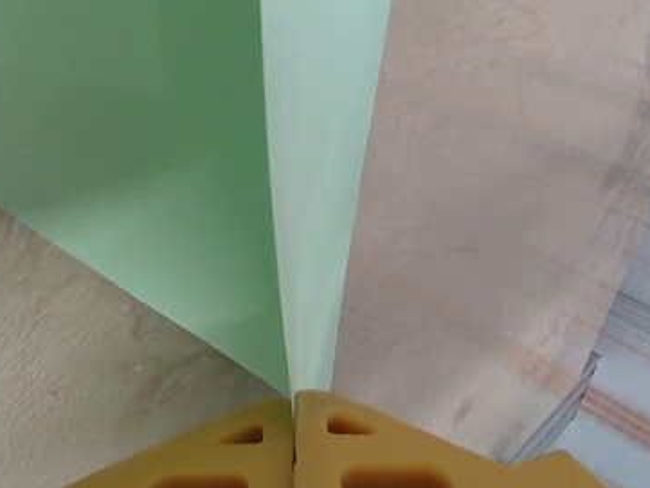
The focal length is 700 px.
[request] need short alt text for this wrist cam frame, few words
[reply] Gripper fingertips at a thin green sheet
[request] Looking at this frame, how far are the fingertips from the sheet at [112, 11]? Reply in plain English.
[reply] I'd put it at 5.8 cm.
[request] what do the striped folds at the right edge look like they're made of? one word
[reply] Fabric
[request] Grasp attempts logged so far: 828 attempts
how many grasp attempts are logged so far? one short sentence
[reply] 828 attempts have been logged so far.
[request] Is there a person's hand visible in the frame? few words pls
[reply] No, no hand visible.
